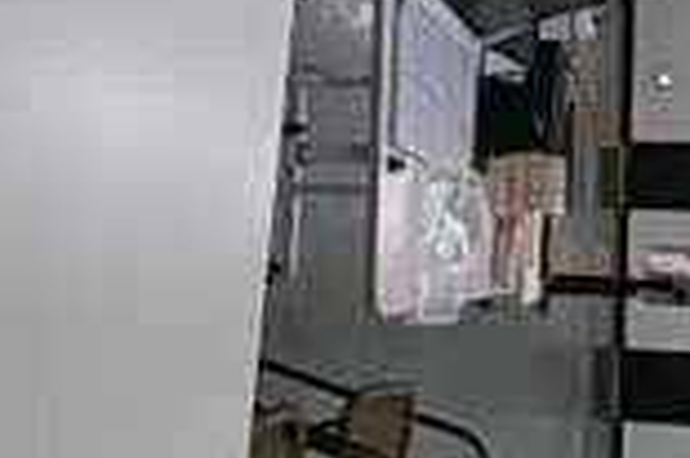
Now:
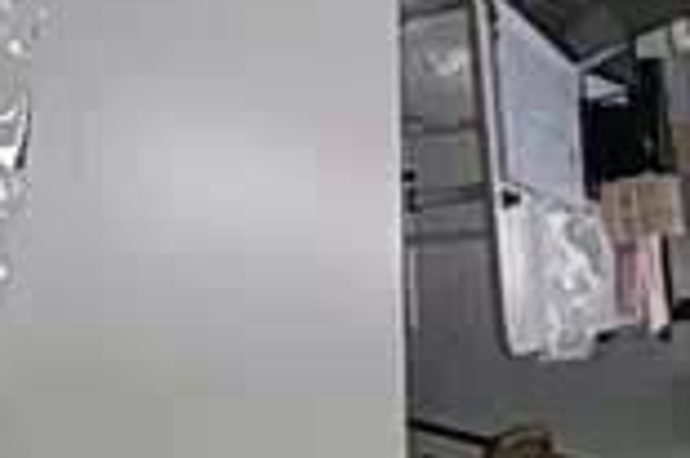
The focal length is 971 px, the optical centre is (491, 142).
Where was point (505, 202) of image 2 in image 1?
[389, 166]
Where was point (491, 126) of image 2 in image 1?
[386, 90]
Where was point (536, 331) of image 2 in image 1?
[405, 294]
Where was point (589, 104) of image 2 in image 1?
[487, 79]
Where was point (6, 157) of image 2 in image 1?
out of view
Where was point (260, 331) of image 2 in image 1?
[118, 277]
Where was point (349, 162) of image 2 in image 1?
[228, 121]
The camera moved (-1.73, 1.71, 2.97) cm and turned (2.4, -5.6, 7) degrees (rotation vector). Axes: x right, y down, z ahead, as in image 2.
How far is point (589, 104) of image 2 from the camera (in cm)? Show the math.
In image 1: (487, 79)
Lens distortion: small
With the camera's turn undone = (487, 79) rotated by (-2.4, 5.6, -7) degrees = (577, 115)
Shift in x = 577 - 589 = -12 px
Pixels from centre = 577 - 491 = 86 px
Depth = (focal length * move right - pixels from centre * move ahead) / shift = (971 * (-1.73) - 86 * 2.97) / (-12) = (-1679.83 - 255.42) / (-12) = -1935.25 / (-12) = 161.3 cm
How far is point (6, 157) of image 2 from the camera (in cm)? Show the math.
In image 1: out of view, so can't triangulate
Estimated depth ~ 32.2 cm
